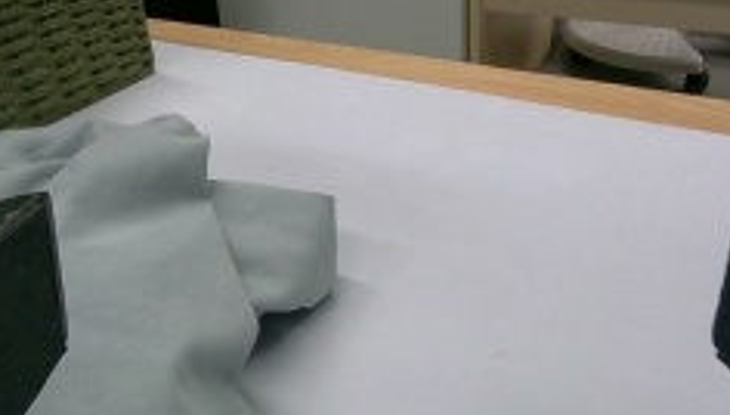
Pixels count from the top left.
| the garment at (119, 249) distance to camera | 9.1 in |
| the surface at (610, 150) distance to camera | 15.2 in |
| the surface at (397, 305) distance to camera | 11.3 in |
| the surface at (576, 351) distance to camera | 10.2 in |
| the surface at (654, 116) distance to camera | 18.3 in |
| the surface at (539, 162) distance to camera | 14.8 in |
